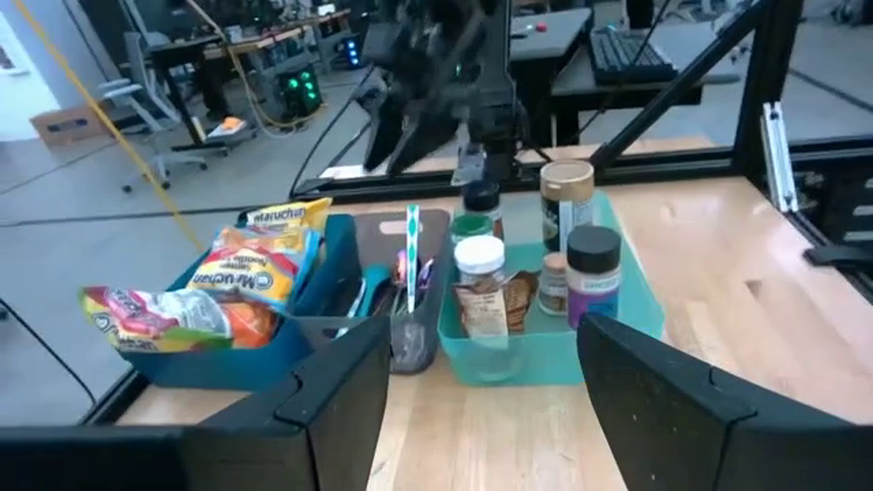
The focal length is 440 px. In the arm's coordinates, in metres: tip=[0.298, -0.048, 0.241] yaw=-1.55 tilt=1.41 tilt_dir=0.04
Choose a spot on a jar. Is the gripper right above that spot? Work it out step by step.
Jar: at (592, 240)
Going straight down, the gripper lands: below the image
Gap right in the image ≈ 0.104 m
Gap up in the image ≈ 0.238 m
Image right, in the arm's axes = (cos(yaw), sin(yaw)) = (cos(-1.55), sin(-1.55)) = (0.021, -1.000)
Image up, in the arm's axes = (-sin(yaw), cos(yaw)) = (1.000, 0.021)
Move = gap right × image right + gap up × image up = 0.104 × (0.021, -1.000) + 0.238 × (1.000, 0.021) = (0.240, -0.099) m
Target = tip + move = (0.298, -0.048) + (0.240, -0.099) = (0.538, -0.147) m
Distance to move = √(0.240² + (-0.099)²) = 0.260 m
Lined up (within 0.02 m)? 0.260 ≥ 0.02, so no
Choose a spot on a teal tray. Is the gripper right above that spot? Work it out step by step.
Teal tray: at (538, 362)
Going straight down, the gripper lands: below the image
Gap right in the image ≈ 0.049 m
Gap up in the image ≈ 0.189 m
Image right, in the arm's axes = (cos(yaw), sin(yaw)) = (cos(-1.55), sin(-1.55)) = (0.021, -1.000)
Image up, in the arm's axes = (-sin(yaw), cos(yaw)) = (1.000, 0.021)
Move = gap right × image right + gap up × image up = 0.049 × (0.021, -1.000) + 0.189 × (1.000, 0.021) = (0.190, -0.045) m
Target = tip + move = (0.298, -0.048) + (0.190, -0.045) = (0.488, -0.093) m
Distance to move = √(0.190² + (-0.045)²) = 0.195 m
Lined up (within 0.02 m)? 0.195 ≥ 0.02, so no
